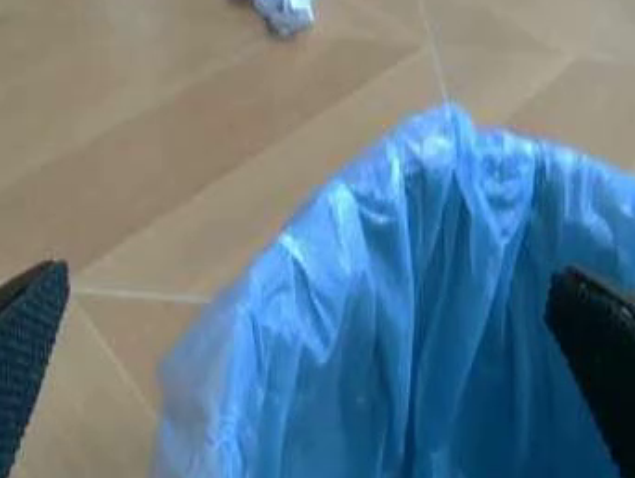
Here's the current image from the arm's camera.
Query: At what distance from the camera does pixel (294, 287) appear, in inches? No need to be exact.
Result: ~9 in
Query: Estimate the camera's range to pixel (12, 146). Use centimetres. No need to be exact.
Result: ~61 cm
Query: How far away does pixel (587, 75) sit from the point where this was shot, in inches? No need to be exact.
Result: ~32 in
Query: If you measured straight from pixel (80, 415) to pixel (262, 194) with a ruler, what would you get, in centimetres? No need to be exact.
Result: ~25 cm
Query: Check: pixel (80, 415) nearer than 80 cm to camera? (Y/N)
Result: Y
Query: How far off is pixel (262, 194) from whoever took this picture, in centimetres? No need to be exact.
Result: ~61 cm
